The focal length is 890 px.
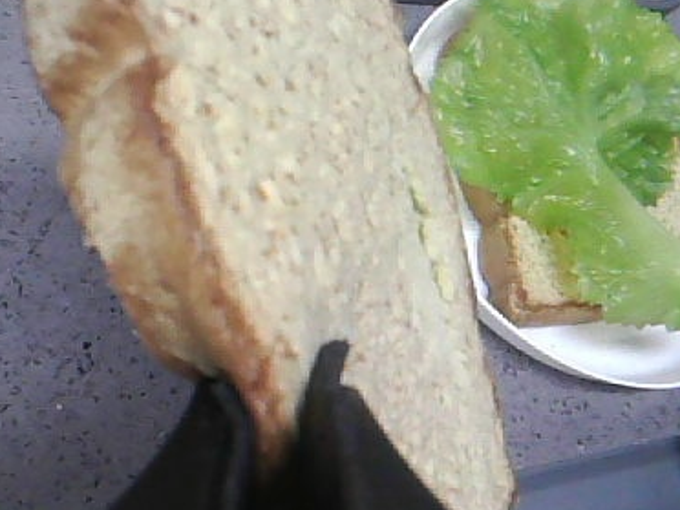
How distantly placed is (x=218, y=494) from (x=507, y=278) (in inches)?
9.90

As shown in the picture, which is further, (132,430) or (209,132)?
(132,430)

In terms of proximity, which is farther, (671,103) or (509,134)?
(671,103)

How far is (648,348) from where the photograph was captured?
1.188ft

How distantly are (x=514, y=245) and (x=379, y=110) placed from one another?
18.5 centimetres

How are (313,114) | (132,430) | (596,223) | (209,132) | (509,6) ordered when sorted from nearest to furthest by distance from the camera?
(209,132) → (313,114) → (132,430) → (596,223) → (509,6)

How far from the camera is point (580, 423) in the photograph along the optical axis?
34.1 centimetres

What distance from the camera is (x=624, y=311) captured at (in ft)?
1.059

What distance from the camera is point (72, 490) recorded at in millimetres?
255

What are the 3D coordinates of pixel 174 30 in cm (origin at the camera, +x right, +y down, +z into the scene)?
(-2.0, -2.7, 10.7)

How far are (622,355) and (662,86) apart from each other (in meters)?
0.108

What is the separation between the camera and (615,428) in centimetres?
34.7

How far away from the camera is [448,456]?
159 mm

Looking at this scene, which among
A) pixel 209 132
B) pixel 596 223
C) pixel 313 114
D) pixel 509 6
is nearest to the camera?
pixel 209 132

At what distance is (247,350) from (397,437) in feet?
0.144

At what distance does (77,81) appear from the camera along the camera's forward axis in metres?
0.108

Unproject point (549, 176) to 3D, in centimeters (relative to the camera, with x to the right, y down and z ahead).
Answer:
(7.6, -2.9, 33.2)

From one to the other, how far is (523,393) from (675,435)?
71 millimetres

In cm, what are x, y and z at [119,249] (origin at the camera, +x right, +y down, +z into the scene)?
(-2.7, -0.1, 10.8)

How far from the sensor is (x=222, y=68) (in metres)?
0.114

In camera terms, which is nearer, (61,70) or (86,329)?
(61,70)

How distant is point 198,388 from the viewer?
0.111m
